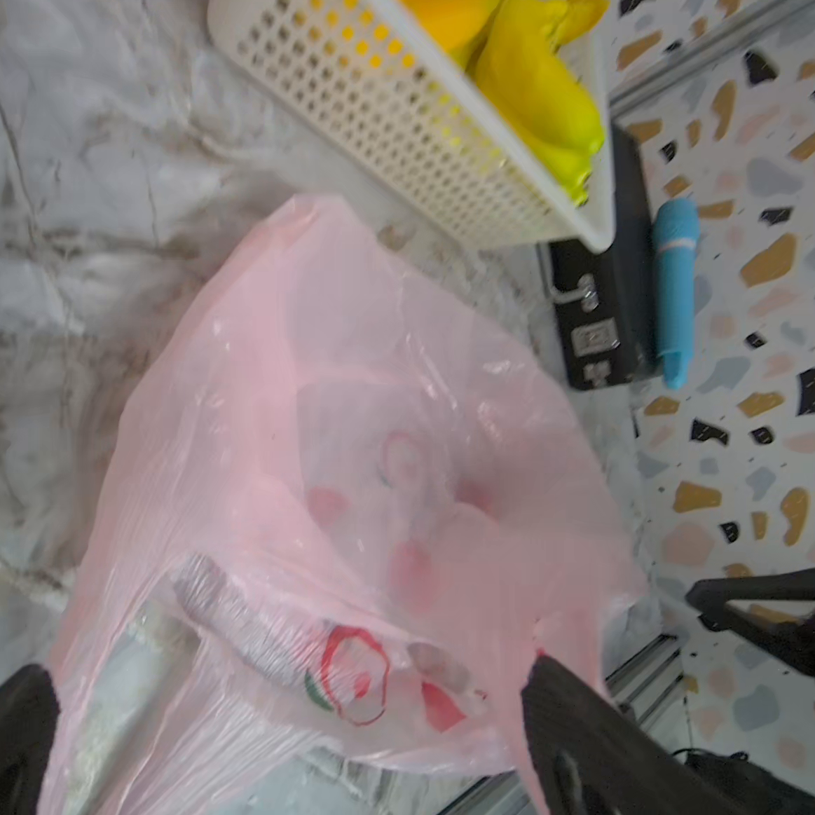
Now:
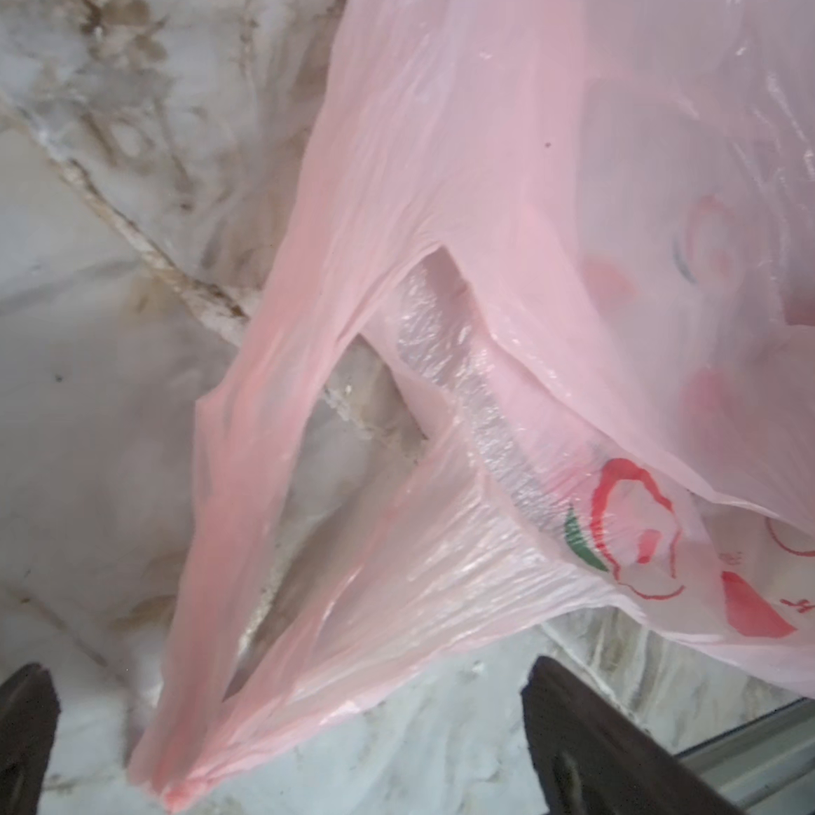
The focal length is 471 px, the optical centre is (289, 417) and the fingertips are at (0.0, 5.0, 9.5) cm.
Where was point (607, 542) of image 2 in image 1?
[333, 689]
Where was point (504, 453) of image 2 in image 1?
[259, 639]
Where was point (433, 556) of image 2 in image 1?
[196, 741]
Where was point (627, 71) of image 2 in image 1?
[330, 369]
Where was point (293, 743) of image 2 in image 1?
out of view
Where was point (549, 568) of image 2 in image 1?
[272, 732]
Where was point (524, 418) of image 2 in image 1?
[271, 614]
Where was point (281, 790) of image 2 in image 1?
out of view
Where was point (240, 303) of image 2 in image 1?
[60, 579]
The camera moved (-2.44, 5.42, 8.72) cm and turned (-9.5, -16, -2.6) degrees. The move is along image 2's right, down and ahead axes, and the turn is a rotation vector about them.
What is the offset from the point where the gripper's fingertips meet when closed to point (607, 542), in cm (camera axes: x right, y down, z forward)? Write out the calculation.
Same point in image 1: (333, 689)
Lens distortion: small
Corrected for the turn = (333, 689) rotated by (9.5, 16, 2.6) degrees = (453, 610)
Parallax in x = 453 - 607 = -154 px
Pixels from centre = 453 - 289 = 164 px
Depth = (focal length * move right - pixels from centre * move ahead) / parallax = (471 * (-2.44) - 164 * 8.72) / (-154) = (-1149.24 - 1430.08) / (-154) = -2579.32 / (-154) = 16.7 cm
Right of the camera: about 11.2 cm
Down from the camera: about 4.2 cm
From the fingertips = (right, down, depth) - fingertips = (11.2, 4.2, 16.7) - (0.0, 5.0, 9.5) = (11.2, -0.8, 7.2) cm
If I closed now, would that point be between the fingertips? no
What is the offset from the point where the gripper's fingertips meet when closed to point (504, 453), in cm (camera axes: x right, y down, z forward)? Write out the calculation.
Same point in image 1: (259, 639)
Lens distortion: small
Corrected for the turn = (259, 639) rotated by (9.5, 16, 2.6) degrees = (382, 554)
Parallax in x = 382 - 504 = -122 px
Pixels from centre = 382 - 289 = 93 px
Depth = (focal length * move right - pixels from centre * move ahead) / parallax = (471 * (-2.44) - 93 * 8.72) / (-122) = (-1149.24 - 810.96) / (-122) = -1960.2 / (-122) = 16.1 cm
Right of the camera = (x - centre x) * depth / focal length = (504 - 289) * 16.1 / 471 = 7.3 cm
Down from the camera = (y - centre y) * depth / focal length = (453 - 417) * 16.1 / 471 = 1.2 cm
From the fingertips = (right, down, depth) - fingertips = (7.3, 1.2, 16.1) - (0.0, 5.0, 9.5) = (7.3, -3.8, 6.6) cm
If I closed now, would that point be between the fingertips? no
